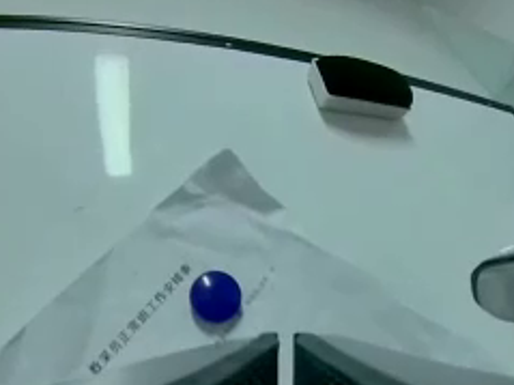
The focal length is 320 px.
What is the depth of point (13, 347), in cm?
11.8
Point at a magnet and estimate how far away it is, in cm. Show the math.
Pixel: (216, 295)
Edges: (216, 269), (216, 325)
Apparent size = 325 - 269 = 56 px
True size ≈ 3.1 cm
Distance from the camera = focal length × true size / apparent size = 320 × 3.1 / 56 = 17.7 cm
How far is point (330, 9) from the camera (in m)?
1.26
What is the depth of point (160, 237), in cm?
18.3
